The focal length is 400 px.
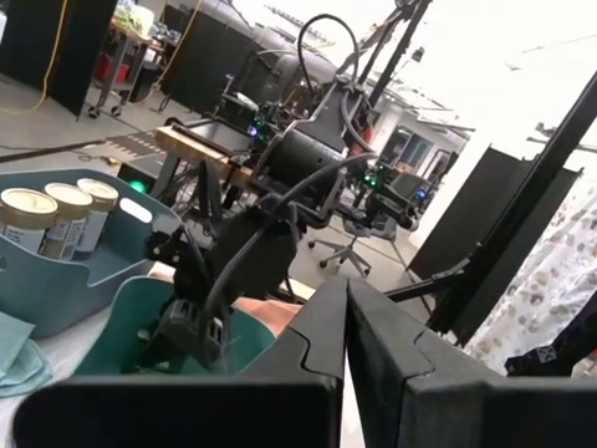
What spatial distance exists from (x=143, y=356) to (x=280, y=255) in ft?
0.643

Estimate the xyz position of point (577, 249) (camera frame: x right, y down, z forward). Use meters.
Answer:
(1.870, 0.170, 2.615)

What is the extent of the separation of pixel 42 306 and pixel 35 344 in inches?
1.53

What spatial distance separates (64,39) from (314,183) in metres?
4.537

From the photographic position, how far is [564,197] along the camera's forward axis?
3.092 meters

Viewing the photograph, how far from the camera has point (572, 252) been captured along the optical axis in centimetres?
264.6

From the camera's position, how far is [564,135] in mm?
678

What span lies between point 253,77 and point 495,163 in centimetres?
245.0

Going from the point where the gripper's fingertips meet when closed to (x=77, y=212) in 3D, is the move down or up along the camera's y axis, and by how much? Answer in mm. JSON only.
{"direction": "up", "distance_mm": 36}

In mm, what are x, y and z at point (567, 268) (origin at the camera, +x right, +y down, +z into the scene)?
(1797, 294, 2608)

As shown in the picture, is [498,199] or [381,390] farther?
[498,199]

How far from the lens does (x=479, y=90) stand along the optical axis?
462.9cm

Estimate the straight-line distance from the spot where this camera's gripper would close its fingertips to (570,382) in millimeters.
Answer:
76

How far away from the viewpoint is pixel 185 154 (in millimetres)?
1738

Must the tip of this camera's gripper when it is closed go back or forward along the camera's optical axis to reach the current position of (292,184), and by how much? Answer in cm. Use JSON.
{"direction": "forward", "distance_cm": 26.3}

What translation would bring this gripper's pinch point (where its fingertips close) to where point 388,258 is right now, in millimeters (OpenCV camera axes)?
(1068, 389, 4679)

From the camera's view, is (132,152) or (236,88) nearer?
(236,88)

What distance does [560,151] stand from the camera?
2.243ft

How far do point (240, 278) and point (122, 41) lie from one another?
4.845 m

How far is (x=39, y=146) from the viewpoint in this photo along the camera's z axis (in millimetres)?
3101

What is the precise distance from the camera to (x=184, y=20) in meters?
5.124

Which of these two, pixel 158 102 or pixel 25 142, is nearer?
pixel 25 142

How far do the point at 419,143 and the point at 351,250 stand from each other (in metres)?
1.995

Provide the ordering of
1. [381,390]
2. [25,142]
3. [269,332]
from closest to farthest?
[381,390] → [269,332] → [25,142]

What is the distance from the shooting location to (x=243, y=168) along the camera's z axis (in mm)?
1778

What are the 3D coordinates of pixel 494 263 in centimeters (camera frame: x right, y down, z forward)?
(36.5, 7.3, 73.5)

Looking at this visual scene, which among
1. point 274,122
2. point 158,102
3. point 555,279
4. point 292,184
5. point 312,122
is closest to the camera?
point 292,184
